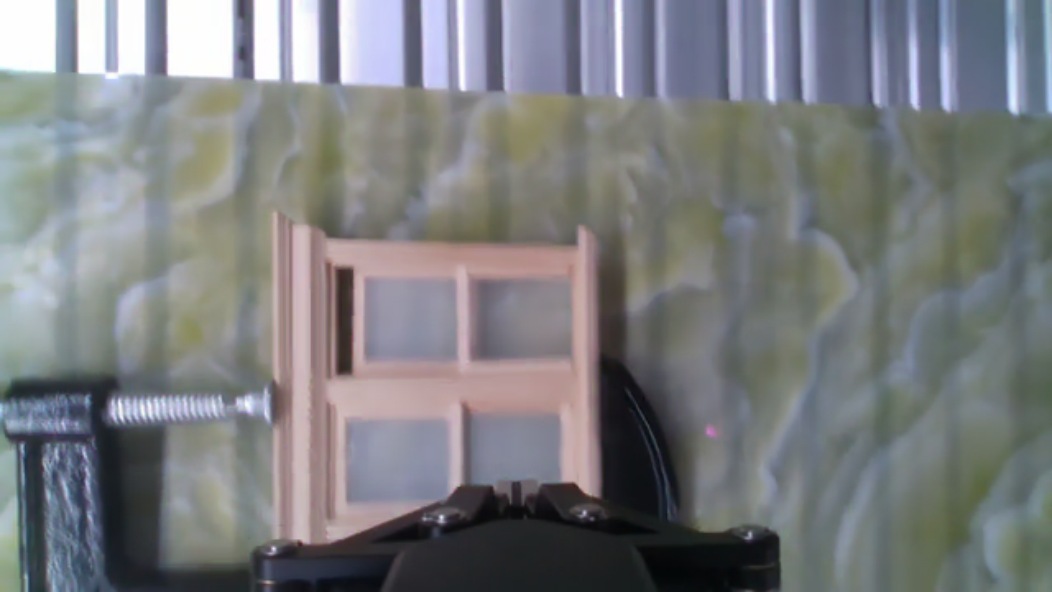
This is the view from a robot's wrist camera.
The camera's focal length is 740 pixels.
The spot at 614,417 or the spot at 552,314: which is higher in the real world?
The one that's higher is the spot at 614,417.
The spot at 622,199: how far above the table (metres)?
Relative to the table, the height of the spot at 622,199 is 0.000 m.
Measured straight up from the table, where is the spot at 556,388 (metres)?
The spot at 556,388 is 0.018 m above the table.
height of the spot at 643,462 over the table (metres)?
Relative to the table, the height of the spot at 643,462 is 0.019 m.
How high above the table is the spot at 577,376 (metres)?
The spot at 577,376 is 0.021 m above the table.
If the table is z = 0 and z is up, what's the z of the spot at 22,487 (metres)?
Measured up from the table, the spot at 22,487 is at 0.019 m.
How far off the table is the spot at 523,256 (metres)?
Measured up from the table, the spot at 523,256 is at 0.018 m.
